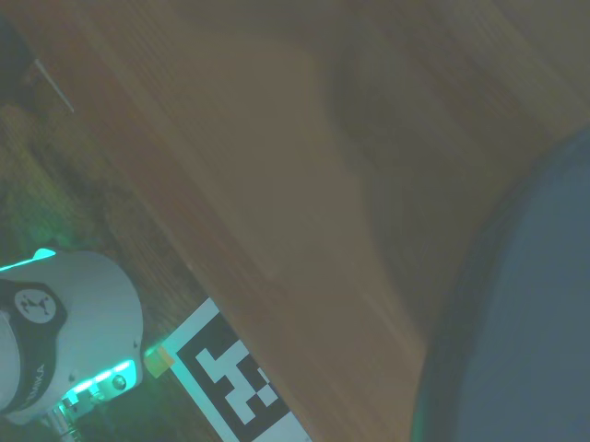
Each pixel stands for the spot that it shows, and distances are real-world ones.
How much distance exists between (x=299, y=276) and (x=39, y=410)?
32.2 cm

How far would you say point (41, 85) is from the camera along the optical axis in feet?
1.95

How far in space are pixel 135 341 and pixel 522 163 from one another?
43.2cm

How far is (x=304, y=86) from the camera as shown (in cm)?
31.8

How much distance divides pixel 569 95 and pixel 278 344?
0.673 ft

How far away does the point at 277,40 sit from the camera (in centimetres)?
32.1

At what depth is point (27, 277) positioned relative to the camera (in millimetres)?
505

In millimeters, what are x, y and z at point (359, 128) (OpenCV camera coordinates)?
(36, -52, 307)

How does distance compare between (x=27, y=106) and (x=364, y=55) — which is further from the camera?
(x=27, y=106)

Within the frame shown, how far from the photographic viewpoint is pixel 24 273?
512mm

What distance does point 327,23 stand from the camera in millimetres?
308

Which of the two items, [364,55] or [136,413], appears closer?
[364,55]

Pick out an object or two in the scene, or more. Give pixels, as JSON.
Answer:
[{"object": "plate", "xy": [516, 323]}]

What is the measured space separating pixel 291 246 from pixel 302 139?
62mm

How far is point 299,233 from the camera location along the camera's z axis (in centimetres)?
32.8

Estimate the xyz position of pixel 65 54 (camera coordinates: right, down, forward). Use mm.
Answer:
(-154, -115, 387)

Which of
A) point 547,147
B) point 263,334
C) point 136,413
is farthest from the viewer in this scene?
point 136,413

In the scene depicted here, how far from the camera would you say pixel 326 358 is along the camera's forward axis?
0.33 m
